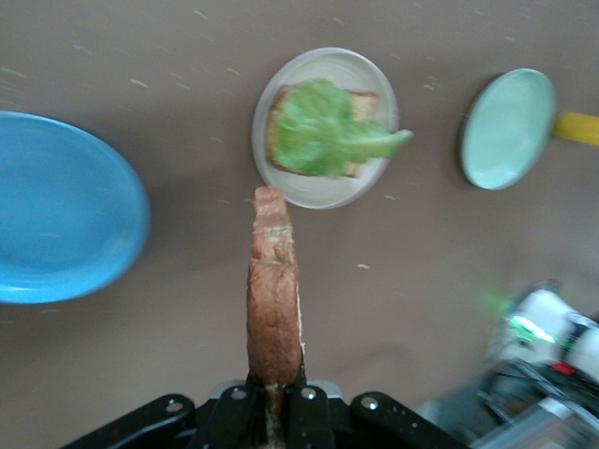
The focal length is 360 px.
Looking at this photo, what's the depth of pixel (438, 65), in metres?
0.518 metres or so.
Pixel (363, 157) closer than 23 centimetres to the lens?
No.
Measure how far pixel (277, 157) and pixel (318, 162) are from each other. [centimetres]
Roughly 5.3 centimetres.
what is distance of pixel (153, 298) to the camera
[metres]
About 0.471 metres.
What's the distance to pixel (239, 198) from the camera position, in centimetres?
Depth: 46.8 centimetres.
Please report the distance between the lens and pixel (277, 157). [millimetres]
It's 439 millimetres away.
